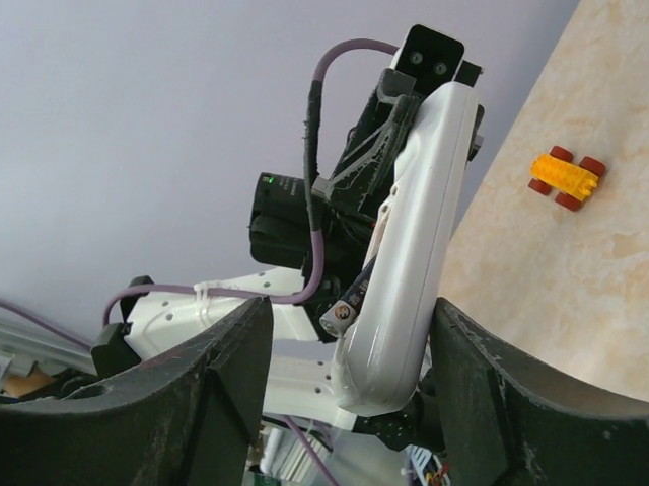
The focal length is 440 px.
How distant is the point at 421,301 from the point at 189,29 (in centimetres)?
65.8

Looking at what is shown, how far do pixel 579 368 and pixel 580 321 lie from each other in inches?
1.91

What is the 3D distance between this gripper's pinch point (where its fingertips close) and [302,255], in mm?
203

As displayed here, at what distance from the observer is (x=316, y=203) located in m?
0.29

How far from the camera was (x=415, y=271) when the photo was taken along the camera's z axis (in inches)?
5.55

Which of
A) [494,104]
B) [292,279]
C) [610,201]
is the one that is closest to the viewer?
[292,279]

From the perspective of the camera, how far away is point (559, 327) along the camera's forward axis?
1.482 ft

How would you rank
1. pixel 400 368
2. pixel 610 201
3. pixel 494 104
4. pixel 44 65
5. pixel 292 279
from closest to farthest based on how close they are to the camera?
pixel 400 368 → pixel 292 279 → pixel 610 201 → pixel 44 65 → pixel 494 104

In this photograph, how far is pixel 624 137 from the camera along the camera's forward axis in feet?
1.54

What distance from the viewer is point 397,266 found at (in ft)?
0.47

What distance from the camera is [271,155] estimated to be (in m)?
0.72

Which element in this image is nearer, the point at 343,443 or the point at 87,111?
the point at 87,111

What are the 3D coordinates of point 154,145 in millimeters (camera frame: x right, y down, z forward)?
(-260, -151, 697)

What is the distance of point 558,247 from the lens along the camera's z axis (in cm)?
50.0

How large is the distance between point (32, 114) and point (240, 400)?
0.72 meters

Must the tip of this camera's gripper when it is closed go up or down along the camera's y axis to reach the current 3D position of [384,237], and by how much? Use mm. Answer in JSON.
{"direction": "up", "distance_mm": 23}

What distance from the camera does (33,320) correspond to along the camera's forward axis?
2.453 feet

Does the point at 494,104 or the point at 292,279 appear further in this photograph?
the point at 494,104

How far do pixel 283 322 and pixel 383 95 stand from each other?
0.722ft

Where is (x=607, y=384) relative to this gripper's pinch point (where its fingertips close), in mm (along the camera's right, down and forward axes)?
(250, 107, 227)

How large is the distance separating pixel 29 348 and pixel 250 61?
57.8cm

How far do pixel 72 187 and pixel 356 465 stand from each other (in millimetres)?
631

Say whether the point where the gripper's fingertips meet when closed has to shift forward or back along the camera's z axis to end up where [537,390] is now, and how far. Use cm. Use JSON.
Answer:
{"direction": "back", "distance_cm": 7.8}

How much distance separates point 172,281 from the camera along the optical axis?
0.76m

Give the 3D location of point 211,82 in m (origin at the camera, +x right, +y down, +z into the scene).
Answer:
(-0.170, -0.245, 0.683)

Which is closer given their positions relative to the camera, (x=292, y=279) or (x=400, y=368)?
(x=400, y=368)

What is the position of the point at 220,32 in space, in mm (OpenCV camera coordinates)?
(-153, -313, 665)
